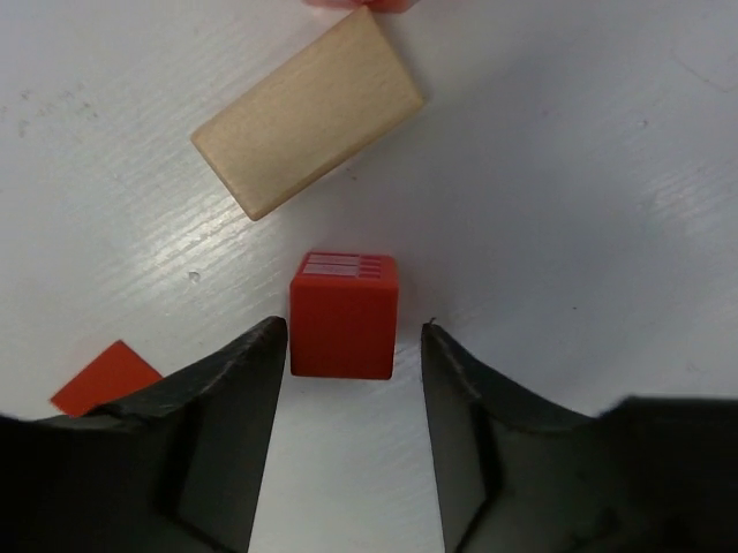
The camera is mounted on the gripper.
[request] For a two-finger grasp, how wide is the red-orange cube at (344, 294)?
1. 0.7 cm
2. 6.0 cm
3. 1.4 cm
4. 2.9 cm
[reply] 4
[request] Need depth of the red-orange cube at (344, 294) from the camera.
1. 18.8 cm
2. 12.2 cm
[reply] 2
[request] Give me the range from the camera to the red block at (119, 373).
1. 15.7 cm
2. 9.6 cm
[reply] 1
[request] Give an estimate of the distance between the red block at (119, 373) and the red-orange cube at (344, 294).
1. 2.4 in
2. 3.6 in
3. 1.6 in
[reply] 2
